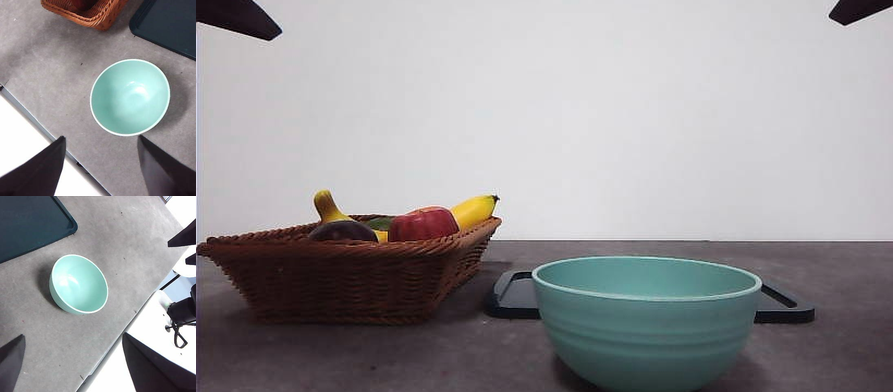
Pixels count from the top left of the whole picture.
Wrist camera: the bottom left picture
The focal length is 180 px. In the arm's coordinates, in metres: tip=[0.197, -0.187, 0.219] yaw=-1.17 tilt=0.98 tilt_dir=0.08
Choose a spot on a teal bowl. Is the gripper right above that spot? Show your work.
Teal bowl: at (79, 283)
Where the gripper would land: (18, 377)
Gap right in the image ~ 0.097 m
Gap up in the image ~ 0.189 m
Image right, in the arm's axes = (cos(yaw), sin(yaw)) = (cos(-1.17), sin(-1.17)) = (0.390, -0.921)
Image up, in the arm's axes = (-sin(yaw), cos(yaw)) = (0.921, 0.390)
Move = gap right * image right + gap up * image up = 0.097 * (0.390, -0.921) + 0.189 * (0.921, 0.390) = (0.212, -0.016) m
New position = tip + move = (0.197, -0.187) + (0.212, -0.016) = (0.409, -0.203) m
Length of the move = sqrt(0.212**2 + (-0.016)**2) = 0.213 m
Lined up (within 0.02 m)? 0.213 >= 0.02, so no
